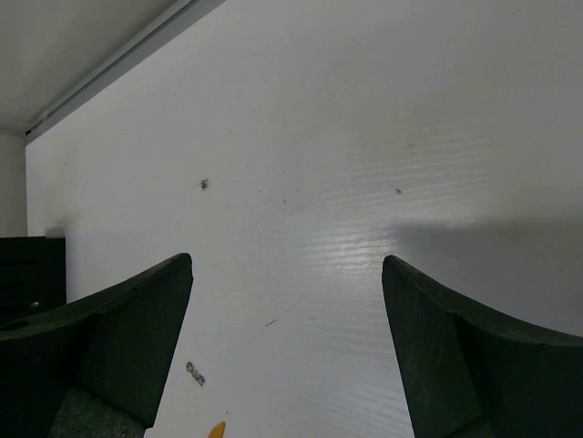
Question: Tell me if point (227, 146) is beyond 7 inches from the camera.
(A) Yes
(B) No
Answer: A

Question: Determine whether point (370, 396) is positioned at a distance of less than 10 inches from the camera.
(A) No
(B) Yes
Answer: B

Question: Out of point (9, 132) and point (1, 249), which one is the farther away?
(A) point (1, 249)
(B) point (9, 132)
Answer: B

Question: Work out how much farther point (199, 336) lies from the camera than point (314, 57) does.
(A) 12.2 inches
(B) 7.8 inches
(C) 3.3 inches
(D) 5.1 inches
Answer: C

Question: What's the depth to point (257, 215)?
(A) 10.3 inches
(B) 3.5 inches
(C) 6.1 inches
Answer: A

